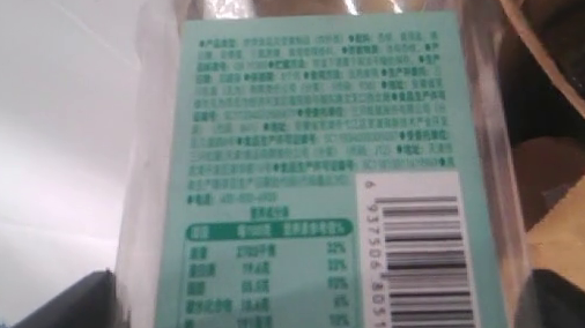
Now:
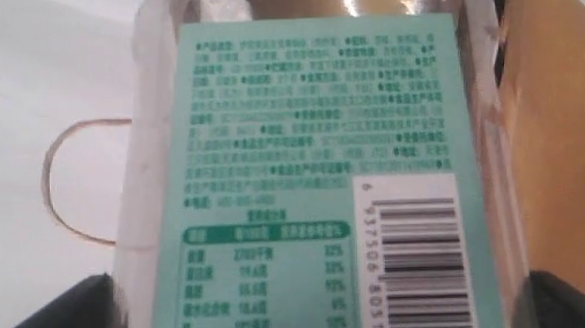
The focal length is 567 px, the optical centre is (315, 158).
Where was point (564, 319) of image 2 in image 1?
on the gripper
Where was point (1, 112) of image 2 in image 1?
out of view
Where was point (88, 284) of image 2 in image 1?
on the gripper
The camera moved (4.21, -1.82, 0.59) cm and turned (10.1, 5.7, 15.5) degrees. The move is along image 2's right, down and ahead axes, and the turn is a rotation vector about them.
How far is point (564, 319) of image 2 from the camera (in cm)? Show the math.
In image 1: it moves with the camera, so can't triangulate
Depth by eye ≈ 9.5 cm
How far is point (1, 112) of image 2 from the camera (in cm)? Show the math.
In image 1: out of view, so can't triangulate
Depth by eye ≈ 54.4 cm
